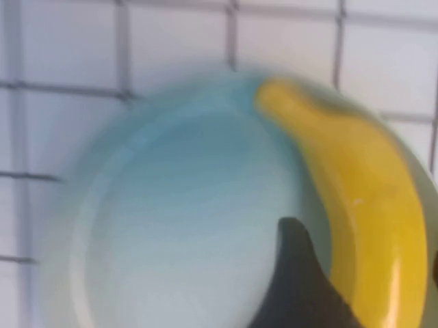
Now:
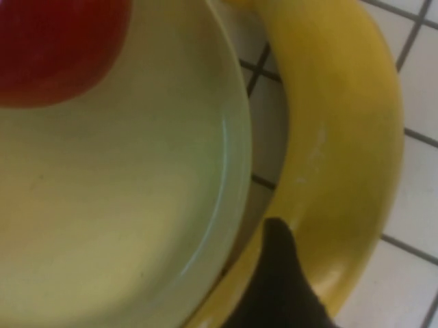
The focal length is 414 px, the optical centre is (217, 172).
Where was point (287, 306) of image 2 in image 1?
on the gripper
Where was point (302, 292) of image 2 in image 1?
on the gripper
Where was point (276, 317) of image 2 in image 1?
on the gripper
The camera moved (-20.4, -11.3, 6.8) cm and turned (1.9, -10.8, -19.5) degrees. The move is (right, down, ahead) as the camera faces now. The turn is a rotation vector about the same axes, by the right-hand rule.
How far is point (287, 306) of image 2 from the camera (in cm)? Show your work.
In image 1: it moves with the camera, so can't triangulate
Depth ≈ 7.2 cm
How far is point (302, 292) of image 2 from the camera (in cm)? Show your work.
In image 1: it moves with the camera, so can't triangulate
Depth ≈ 7.7 cm
